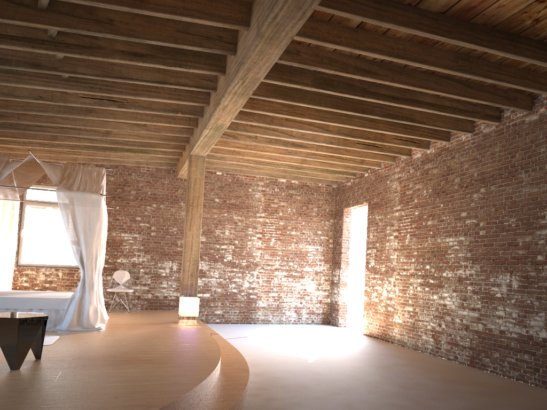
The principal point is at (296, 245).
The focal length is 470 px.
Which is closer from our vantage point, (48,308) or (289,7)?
(289,7)

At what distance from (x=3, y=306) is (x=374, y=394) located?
5.45 meters

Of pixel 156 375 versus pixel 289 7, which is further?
pixel 156 375

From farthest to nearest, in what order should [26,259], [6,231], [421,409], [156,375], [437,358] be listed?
1. [26,259]
2. [6,231]
3. [437,358]
4. [421,409]
5. [156,375]

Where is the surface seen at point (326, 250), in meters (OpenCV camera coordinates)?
(0.78, 0.13, 12.45)

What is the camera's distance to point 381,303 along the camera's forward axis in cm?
995

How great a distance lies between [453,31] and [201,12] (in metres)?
2.44

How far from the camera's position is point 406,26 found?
4.45m

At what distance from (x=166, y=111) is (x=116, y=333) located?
134 inches

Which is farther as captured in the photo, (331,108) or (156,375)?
(331,108)

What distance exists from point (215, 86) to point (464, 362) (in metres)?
5.57

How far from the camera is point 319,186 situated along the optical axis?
1244 centimetres

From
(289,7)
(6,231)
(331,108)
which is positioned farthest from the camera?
(6,231)

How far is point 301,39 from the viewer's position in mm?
4761

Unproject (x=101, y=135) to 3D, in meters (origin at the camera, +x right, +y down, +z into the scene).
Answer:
(-3.50, -1.98, 8.43)

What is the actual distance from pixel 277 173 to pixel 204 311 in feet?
12.3

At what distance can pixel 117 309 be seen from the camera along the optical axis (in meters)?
10.7

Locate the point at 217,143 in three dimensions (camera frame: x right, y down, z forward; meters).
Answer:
(-1.56, -1.97, 9.13)

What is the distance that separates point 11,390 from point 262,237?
8.35 m

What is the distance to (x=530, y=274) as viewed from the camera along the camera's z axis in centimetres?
633

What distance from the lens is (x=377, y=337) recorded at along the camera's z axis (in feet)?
32.8

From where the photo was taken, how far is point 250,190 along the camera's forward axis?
1181 cm

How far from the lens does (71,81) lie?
6.14 metres
